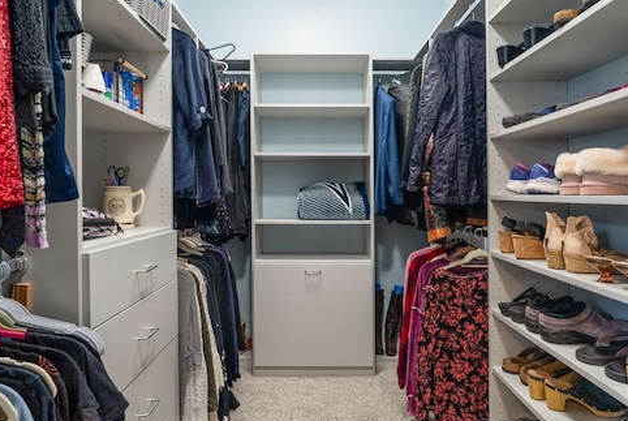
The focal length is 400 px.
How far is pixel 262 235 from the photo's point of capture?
113 inches

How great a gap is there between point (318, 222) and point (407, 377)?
1.01 meters

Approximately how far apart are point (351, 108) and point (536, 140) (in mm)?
1195

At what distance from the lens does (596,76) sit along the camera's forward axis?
141 centimetres

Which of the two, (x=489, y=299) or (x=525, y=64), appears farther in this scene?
(x=489, y=299)

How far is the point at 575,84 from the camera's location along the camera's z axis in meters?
1.53

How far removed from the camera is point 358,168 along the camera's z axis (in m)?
2.85

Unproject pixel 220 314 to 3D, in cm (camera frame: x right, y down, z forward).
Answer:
(-46, 51, 202)

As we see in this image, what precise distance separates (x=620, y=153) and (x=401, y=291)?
189 cm

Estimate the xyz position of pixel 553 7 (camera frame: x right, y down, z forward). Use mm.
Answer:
(873, -743, 1429)

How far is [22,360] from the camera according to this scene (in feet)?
2.54

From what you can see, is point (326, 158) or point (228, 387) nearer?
point (228, 387)

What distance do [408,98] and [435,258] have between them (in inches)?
37.7

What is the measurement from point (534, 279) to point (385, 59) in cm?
163

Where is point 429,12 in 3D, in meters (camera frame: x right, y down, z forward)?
(0.82, -1.41, 2.79)

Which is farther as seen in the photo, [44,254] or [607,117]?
[607,117]

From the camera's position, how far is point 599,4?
3.09 ft

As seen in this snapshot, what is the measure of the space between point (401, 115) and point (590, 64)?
1.17 m

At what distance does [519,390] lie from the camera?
4.81 ft

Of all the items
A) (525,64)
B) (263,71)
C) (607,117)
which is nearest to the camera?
(607,117)

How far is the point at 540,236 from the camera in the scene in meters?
1.46

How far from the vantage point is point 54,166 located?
0.77 m

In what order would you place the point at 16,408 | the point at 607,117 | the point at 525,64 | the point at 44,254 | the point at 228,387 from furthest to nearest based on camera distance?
the point at 228,387
the point at 525,64
the point at 607,117
the point at 44,254
the point at 16,408
